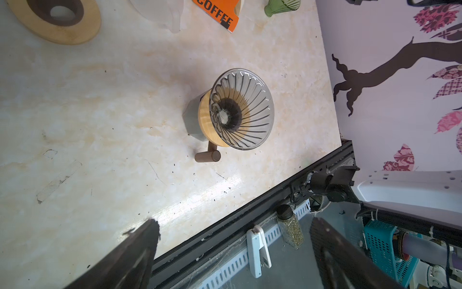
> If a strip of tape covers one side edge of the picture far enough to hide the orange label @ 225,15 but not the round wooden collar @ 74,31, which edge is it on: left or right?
Right
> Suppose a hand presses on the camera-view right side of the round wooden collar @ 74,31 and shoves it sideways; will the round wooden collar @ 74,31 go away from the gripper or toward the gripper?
Away from the gripper
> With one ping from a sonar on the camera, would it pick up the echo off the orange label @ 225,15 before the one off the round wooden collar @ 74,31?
No
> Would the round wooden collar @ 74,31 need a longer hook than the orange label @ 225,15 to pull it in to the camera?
No
